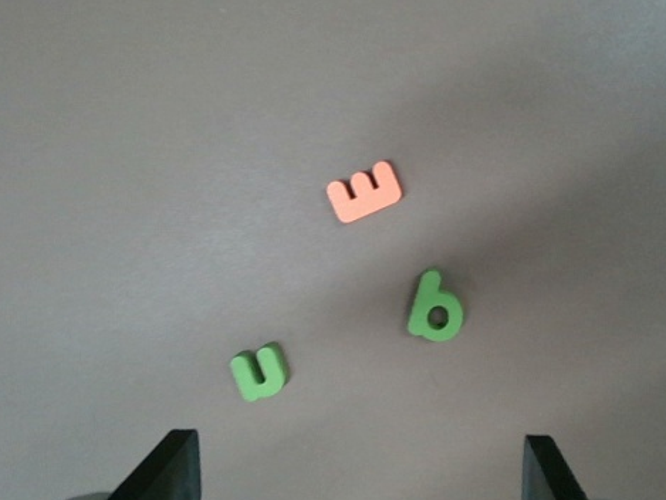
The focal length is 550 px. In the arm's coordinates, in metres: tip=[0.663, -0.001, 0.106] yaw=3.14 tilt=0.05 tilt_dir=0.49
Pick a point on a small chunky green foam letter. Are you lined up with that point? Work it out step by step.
Small chunky green foam letter: pixel (438, 314)
Spot straight below the gripper: (385, 352)
Error right in the image ≈ 0.027 m
Error up in the image ≈ 0.020 m
Image right, in the arm's axes = (cos(yaw), sin(yaw)) = (cos(3.14), sin(3.14)) = (-1.000, 0.002)
Image up, in the arm's axes = (-sin(yaw), cos(yaw)) = (-0.002, -1.000)
Move = error right × image right + error up × image up = 0.027 × (-1.000, 0.002) + 0.020 × (-0.002, -1.000) = (-0.027, -0.020) m
New position = tip + move = (0.663, -0.001) + (-0.027, -0.020) = (0.636, -0.021) m
Distance to move = √((-0.027)² + (-0.020)²) = 0.034 m
Lined up (within 0.02 m)? 0.034 ≥ 0.02, so no
